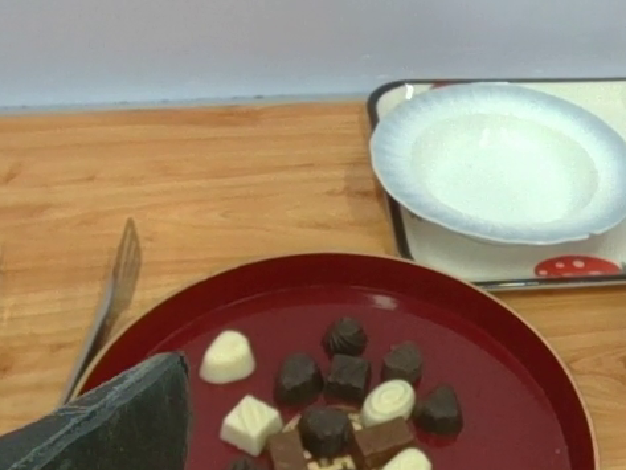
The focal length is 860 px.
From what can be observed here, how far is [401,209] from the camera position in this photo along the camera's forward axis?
66.7 cm

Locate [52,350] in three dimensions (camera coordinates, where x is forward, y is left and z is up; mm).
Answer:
(570, 163, -74)

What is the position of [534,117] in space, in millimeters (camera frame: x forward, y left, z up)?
(713, -187, 99)

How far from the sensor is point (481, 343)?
563mm

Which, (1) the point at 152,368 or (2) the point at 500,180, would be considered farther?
(2) the point at 500,180

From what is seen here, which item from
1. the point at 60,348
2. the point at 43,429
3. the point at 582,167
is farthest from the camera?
the point at 582,167

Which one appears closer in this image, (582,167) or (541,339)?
(541,339)

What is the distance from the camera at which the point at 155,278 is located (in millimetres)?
620

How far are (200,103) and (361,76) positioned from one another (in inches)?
5.86

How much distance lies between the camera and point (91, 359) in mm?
562

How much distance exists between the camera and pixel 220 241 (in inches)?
25.58

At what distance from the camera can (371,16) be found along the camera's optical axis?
0.77 metres

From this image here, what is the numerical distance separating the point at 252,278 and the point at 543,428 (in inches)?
8.53

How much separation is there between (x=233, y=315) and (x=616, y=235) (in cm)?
30.1

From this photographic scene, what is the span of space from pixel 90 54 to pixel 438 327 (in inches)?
15.62

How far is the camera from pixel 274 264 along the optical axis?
0.59 meters

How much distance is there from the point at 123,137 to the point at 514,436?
16.48 inches

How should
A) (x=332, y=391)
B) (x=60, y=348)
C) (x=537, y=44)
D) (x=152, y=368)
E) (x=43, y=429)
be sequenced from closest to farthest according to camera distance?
1. (x=43, y=429)
2. (x=152, y=368)
3. (x=332, y=391)
4. (x=60, y=348)
5. (x=537, y=44)

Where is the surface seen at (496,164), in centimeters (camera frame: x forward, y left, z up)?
(69.1, -15.1, 5.7)

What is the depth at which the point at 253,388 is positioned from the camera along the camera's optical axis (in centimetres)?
53.9

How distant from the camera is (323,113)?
30.58 inches

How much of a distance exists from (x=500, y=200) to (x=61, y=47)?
39.0cm

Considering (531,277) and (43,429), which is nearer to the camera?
(43,429)
